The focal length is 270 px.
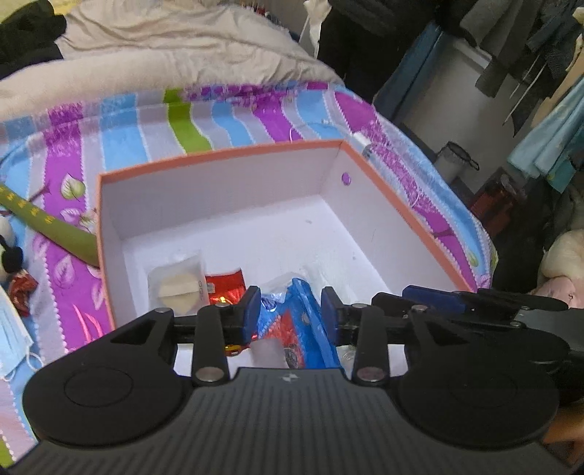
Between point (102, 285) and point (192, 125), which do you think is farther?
point (192, 125)

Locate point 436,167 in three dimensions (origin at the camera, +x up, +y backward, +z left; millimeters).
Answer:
(490, -1884, -1130)

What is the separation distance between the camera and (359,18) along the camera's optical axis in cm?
68.9

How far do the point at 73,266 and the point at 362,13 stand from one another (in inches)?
39.80

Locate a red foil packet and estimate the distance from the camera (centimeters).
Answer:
[225,285], 28.7 centimeters

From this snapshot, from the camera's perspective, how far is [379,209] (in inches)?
12.42

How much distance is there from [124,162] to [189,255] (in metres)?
0.245

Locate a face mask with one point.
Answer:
(11, 329)

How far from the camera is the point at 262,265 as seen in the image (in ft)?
1.047

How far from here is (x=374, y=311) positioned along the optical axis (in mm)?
93

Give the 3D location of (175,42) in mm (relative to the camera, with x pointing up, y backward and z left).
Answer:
(548, -604, 340)

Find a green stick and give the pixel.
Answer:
(55, 227)

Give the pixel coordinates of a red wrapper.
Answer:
(22, 292)

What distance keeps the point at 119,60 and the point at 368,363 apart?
2.260ft

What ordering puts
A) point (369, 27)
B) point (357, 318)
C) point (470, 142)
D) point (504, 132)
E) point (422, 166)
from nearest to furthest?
point (357, 318), point (422, 166), point (369, 27), point (504, 132), point (470, 142)

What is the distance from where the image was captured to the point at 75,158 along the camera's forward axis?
363 millimetres

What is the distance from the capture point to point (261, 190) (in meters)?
0.348

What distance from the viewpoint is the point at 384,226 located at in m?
0.312

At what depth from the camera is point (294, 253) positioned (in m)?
0.340

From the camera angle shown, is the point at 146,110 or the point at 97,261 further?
the point at 146,110

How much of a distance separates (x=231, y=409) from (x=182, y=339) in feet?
0.148
